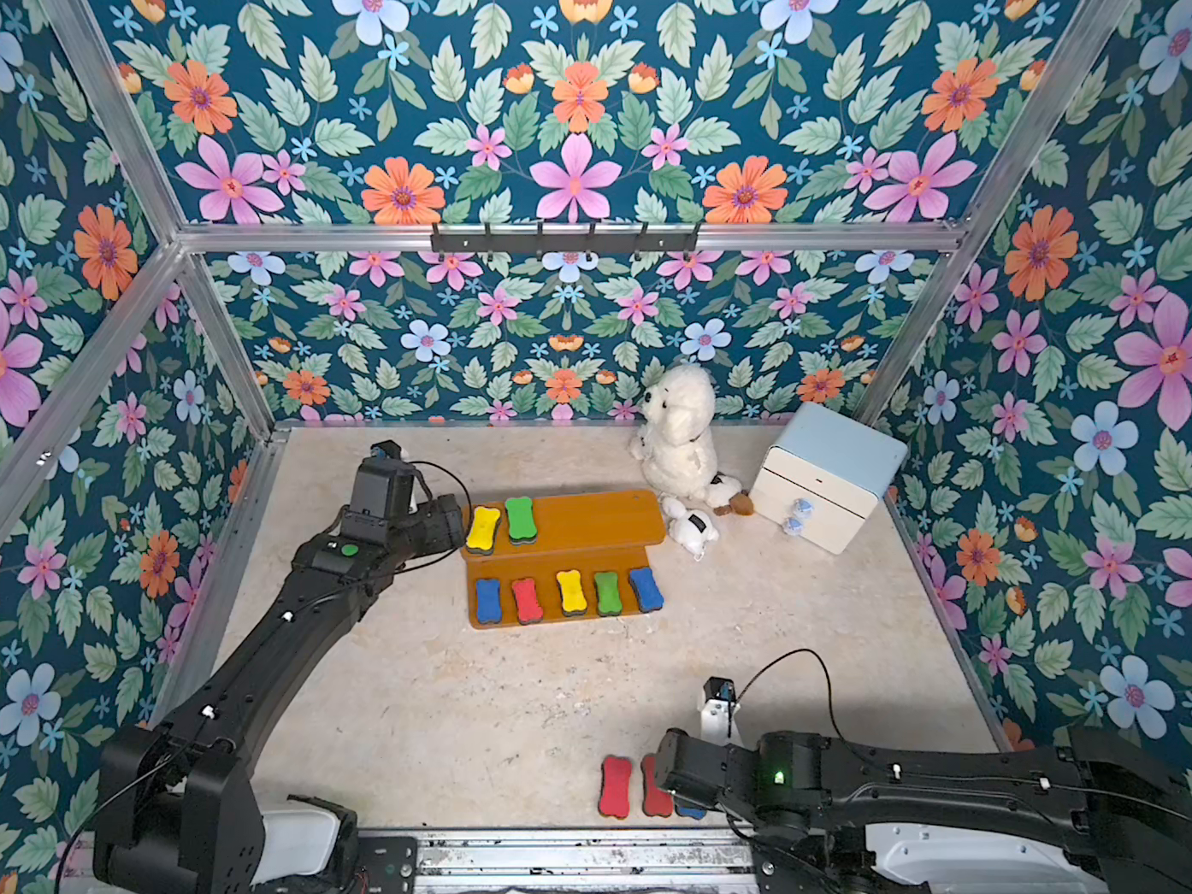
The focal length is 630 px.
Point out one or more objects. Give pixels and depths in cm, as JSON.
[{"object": "yellow eraser lower shelf", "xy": [574, 598], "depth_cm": 95.8}, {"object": "green eraser lower shelf", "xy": [609, 603], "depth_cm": 94.7}, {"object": "large cream plush dog", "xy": [676, 440], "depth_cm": 99.0}, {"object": "white three drawer cabinet", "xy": [843, 467], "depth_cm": 96.7}, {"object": "small brown white plush toy", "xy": [724, 495], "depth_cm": 109.1}]
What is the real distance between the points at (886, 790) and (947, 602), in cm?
64.8
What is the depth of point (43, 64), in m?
0.725
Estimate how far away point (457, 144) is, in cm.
86.2
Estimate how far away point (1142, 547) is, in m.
0.714
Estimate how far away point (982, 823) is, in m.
0.479
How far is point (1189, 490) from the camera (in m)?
0.658
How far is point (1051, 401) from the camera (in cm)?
82.6
